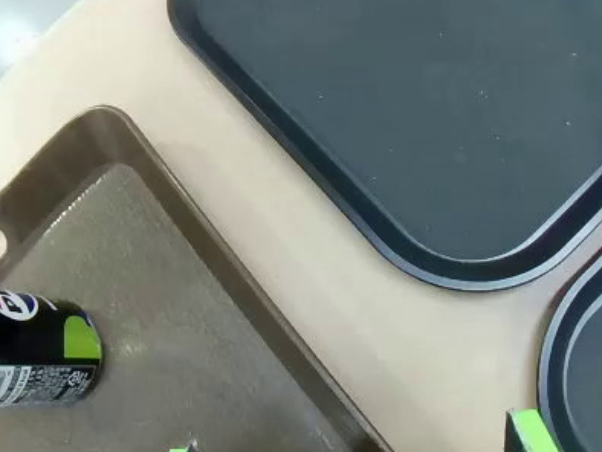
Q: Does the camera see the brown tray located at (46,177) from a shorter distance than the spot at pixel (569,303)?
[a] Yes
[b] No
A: b
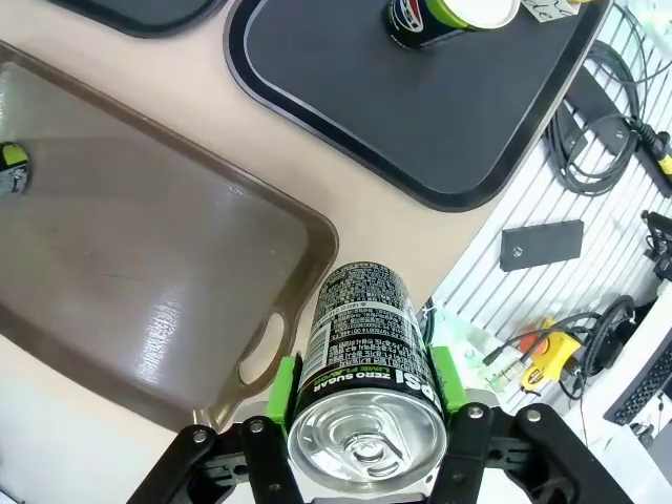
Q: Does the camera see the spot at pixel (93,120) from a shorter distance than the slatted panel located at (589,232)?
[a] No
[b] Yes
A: b
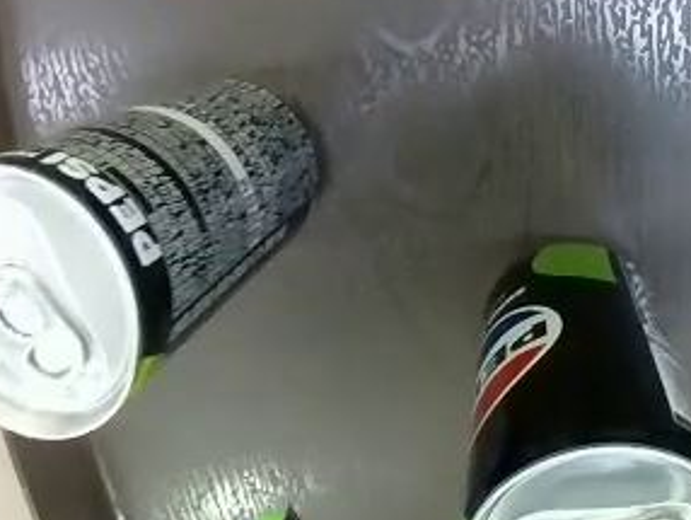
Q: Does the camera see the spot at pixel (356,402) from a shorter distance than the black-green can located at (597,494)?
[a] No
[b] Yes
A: a
